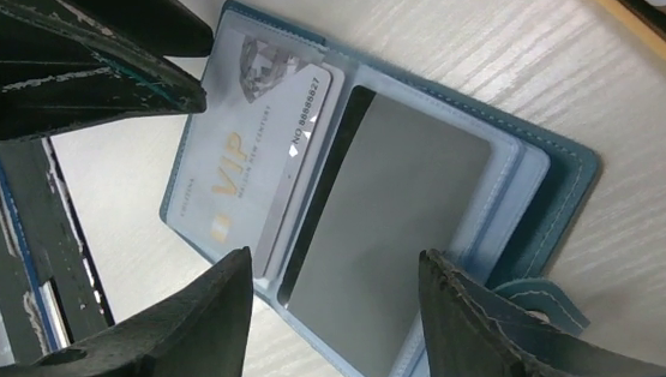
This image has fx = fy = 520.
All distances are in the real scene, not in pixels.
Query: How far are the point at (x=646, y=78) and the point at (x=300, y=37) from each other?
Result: About 111 mm.
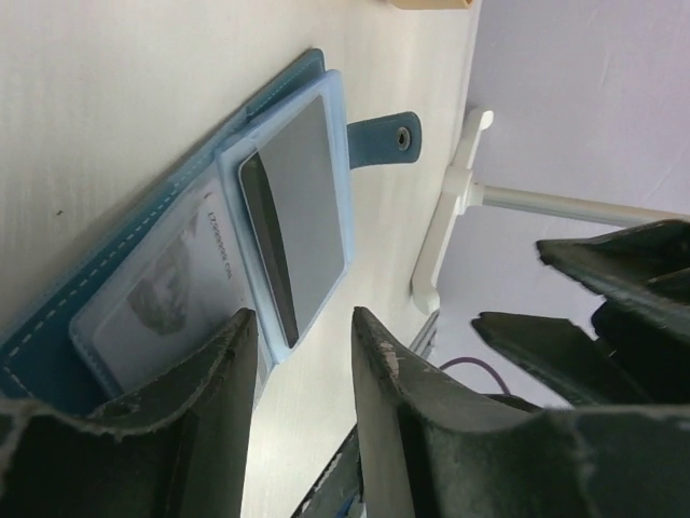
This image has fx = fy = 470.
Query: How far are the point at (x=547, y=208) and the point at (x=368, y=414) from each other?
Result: About 501 mm.
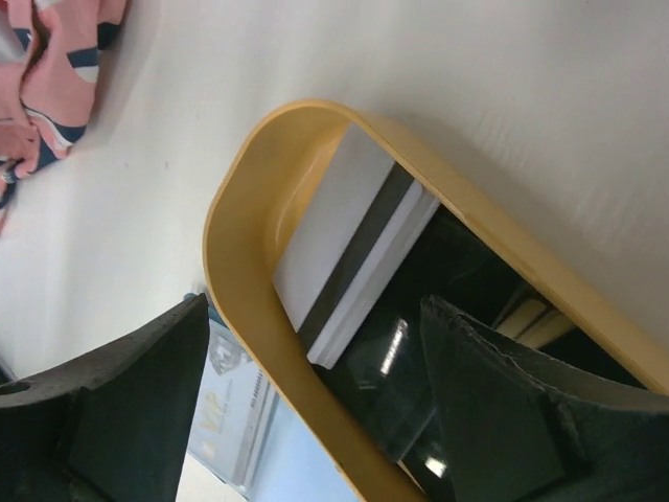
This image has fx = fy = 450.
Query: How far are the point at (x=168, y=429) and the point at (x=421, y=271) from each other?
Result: About 91 mm.
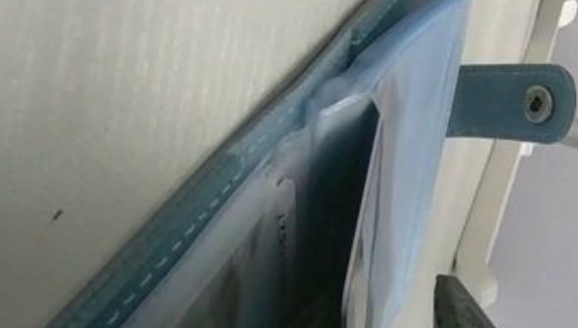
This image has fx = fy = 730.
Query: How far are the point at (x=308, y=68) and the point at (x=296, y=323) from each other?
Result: About 47 mm.
